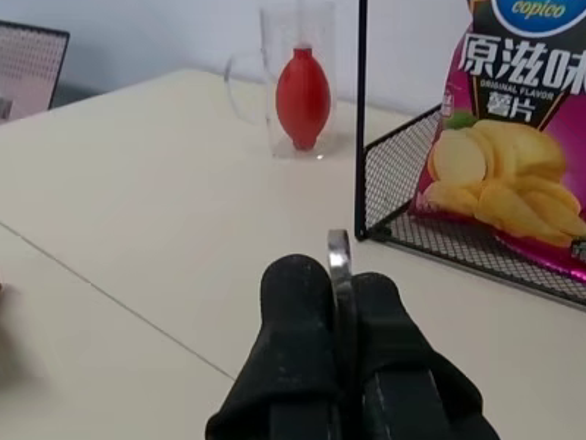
The point at (71, 283) — depth? No need to be exact. Answer: 367mm.
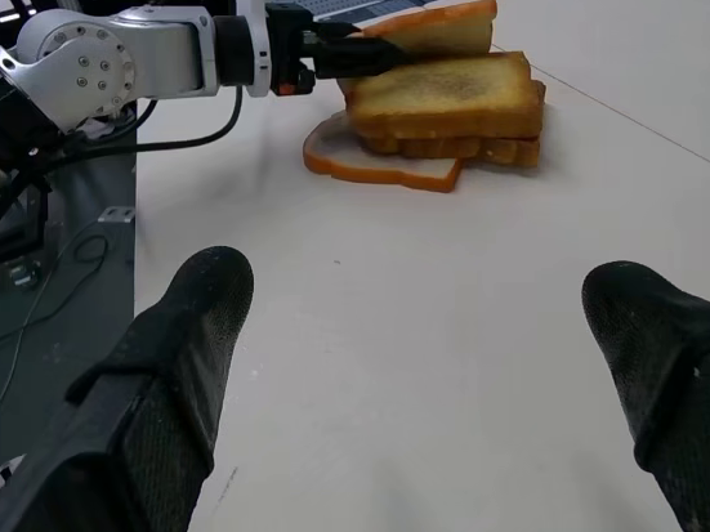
The point at (105, 120) — depth? No need to be exact. Answer: 348mm.
